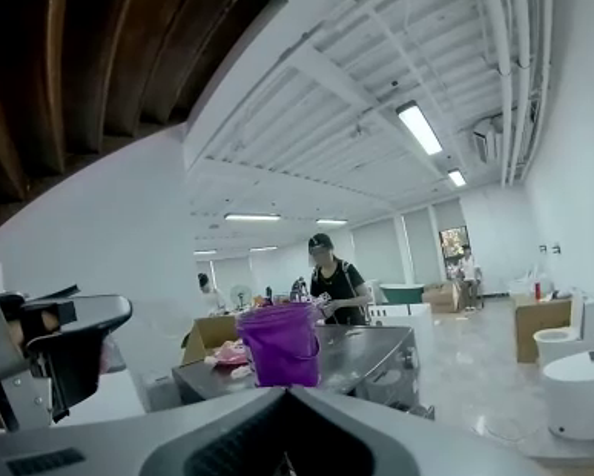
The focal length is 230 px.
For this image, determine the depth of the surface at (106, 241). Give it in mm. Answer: 1263
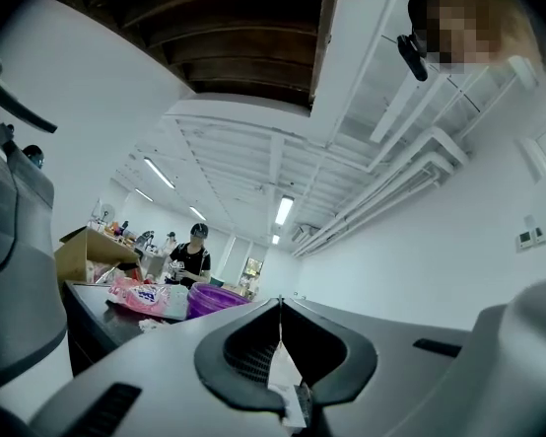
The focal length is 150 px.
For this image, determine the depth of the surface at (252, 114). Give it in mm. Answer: 1273
